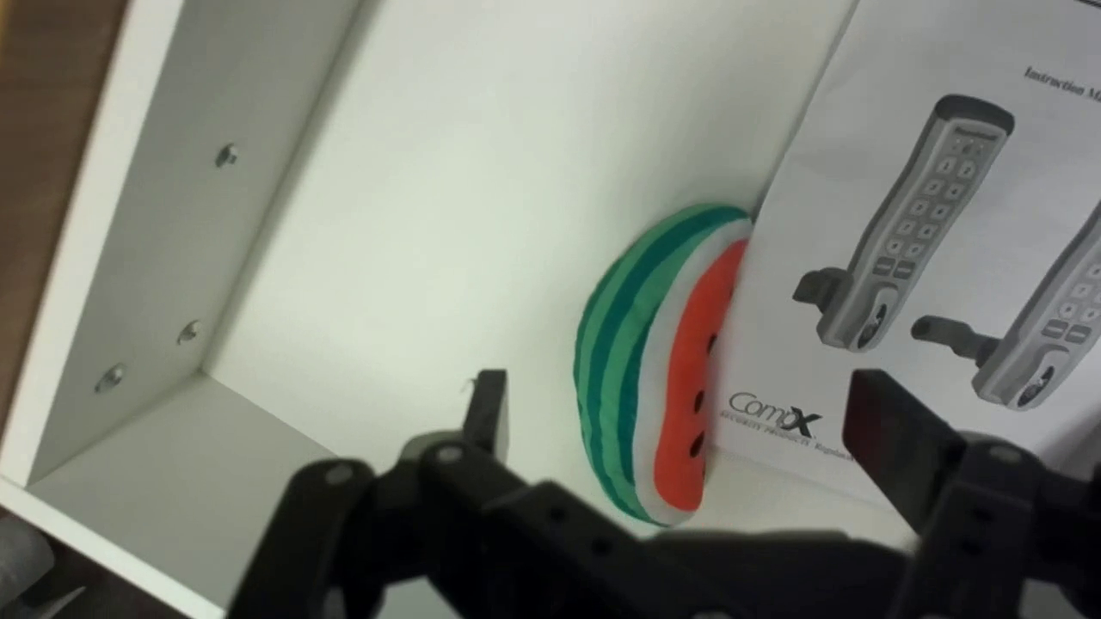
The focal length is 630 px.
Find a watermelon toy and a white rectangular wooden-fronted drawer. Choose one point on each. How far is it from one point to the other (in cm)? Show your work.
Watermelon toy: pixel (659, 302), depth ≈ 20.1 cm
White rectangular wooden-fronted drawer: pixel (380, 170), depth ≈ 25.1 cm
Offset across the image ≈ 11.5 cm
Depth offset = 25.1 - 20.1 = 5.0 cm
Straight-line distance = √(offset across the image² + depth offset²) = √(11.5² + 5.0²) = 12.5 cm
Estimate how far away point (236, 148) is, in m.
0.214
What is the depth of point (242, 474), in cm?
28.1
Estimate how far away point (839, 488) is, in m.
0.270
